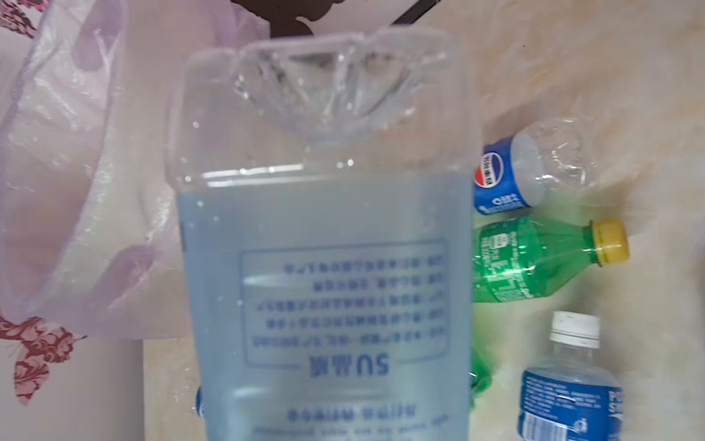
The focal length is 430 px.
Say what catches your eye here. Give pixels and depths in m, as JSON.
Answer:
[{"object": "bin", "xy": [61, 151], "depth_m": 0.431}]

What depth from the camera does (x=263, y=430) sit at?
64mm

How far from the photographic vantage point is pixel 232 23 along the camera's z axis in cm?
31.3

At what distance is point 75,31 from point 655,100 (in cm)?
49.7

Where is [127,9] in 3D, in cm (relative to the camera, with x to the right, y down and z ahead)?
(-12.8, -11.2, 24.7)

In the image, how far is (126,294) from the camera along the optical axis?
291 mm

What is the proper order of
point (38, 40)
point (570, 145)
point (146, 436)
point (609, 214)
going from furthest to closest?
point (146, 436), point (38, 40), point (609, 214), point (570, 145)

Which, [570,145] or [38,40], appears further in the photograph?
[38,40]

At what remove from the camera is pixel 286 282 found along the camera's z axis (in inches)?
2.49

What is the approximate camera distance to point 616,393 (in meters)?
0.28

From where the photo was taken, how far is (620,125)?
34.6 centimetres

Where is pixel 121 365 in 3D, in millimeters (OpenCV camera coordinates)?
(-452, 268, 808)

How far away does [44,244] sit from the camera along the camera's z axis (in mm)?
383

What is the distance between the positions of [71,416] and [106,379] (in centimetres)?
8.0

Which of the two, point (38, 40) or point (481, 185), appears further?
point (38, 40)

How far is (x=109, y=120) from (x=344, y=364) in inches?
9.05

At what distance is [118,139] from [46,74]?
0.25m

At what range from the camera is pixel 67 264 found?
25.2 cm
